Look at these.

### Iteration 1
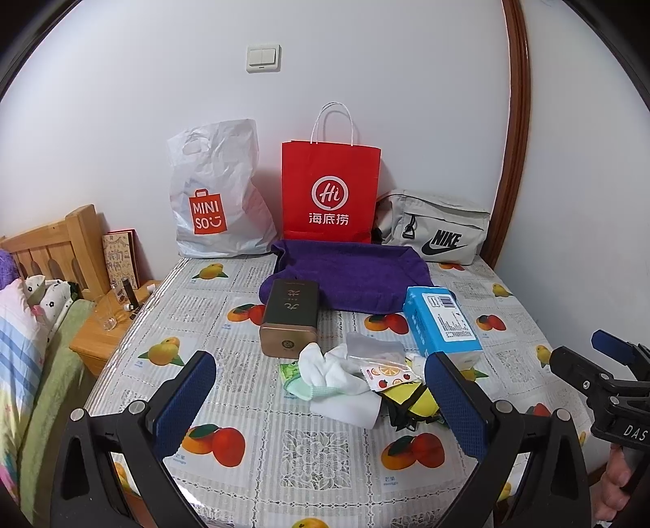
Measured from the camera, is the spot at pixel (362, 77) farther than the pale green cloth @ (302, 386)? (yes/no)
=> Yes
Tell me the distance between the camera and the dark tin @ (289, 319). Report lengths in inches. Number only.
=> 13.5
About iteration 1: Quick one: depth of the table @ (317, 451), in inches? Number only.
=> 9.6

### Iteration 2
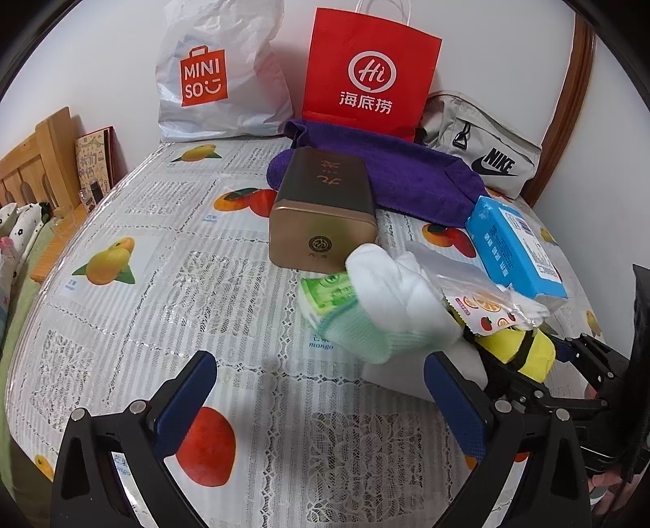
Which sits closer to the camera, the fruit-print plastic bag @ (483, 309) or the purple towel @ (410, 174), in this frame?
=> fruit-print plastic bag
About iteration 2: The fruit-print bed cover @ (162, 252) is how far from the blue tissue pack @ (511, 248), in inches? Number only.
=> 14.0
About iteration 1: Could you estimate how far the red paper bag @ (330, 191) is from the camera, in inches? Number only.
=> 21.7
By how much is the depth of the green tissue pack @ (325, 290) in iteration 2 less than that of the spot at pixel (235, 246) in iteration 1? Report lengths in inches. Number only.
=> 14.9
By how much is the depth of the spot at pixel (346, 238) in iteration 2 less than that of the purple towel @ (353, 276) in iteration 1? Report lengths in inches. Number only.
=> 14.2
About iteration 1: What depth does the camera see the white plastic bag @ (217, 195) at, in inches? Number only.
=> 18.2
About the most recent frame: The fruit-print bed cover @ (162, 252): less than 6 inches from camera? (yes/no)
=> No
